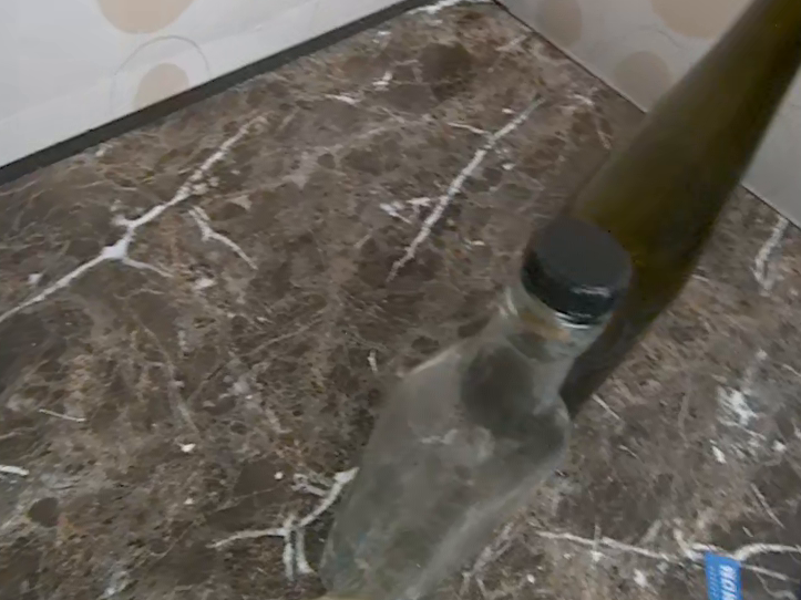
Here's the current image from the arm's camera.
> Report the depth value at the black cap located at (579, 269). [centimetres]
20.4 centimetres.
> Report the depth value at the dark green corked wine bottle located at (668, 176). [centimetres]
34.0 centimetres.
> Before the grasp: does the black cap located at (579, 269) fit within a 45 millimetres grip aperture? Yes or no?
Yes.
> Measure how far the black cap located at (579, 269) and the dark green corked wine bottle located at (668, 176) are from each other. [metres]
0.169 metres.
